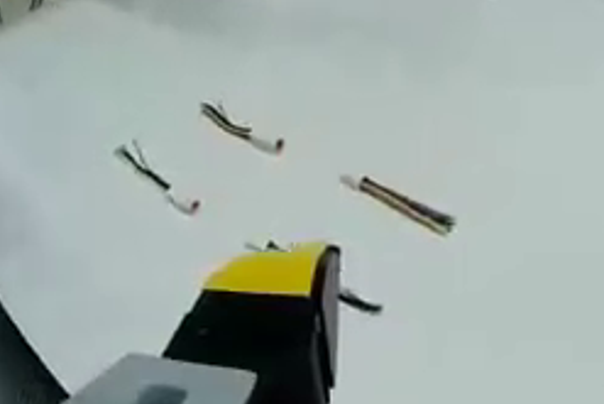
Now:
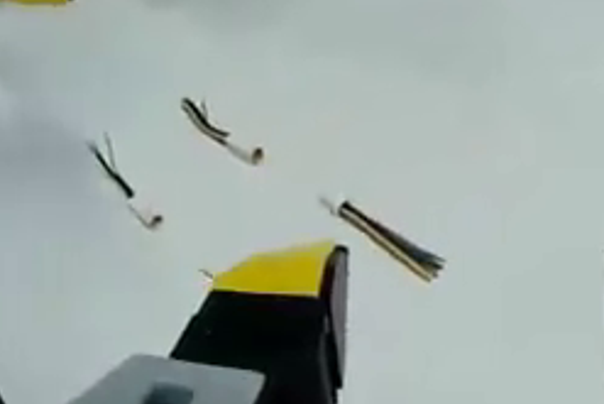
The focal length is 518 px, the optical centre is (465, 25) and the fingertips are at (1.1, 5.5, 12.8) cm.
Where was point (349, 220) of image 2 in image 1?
[370, 193]
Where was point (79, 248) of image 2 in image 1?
[118, 241]
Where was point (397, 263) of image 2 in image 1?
[415, 224]
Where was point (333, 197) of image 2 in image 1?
[353, 174]
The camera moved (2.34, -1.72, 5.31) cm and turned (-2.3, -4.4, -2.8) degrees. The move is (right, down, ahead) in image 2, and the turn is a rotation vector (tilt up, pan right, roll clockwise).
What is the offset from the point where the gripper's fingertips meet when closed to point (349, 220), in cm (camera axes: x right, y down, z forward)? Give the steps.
In image 1: (370, 193)
Lens distortion: too large to triangulate
Depth ~ 27.2 cm
Right of the camera ~ -6.6 cm
Down from the camera ~ 10.9 cm
Offset = (right, down, depth) - fingertips = (-6.6, 10.9, 27.2) - (1.1, 5.5, 12.8) = (-7.7, 5.4, 14.4) cm
Between the fingers? no
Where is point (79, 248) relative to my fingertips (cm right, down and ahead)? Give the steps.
In image 1: (118, 241)
Lens distortion: too large to triangulate
Depth ~ 21.2 cm
Right of the camera ~ -21.9 cm
Down from the camera ~ 12.6 cm
Offset = (right, down, depth) - fingertips = (-21.9, 12.6, 21.2) - (1.1, 5.5, 12.8) = (-23.0, 7.1, 8.4) cm
Between the fingers? no
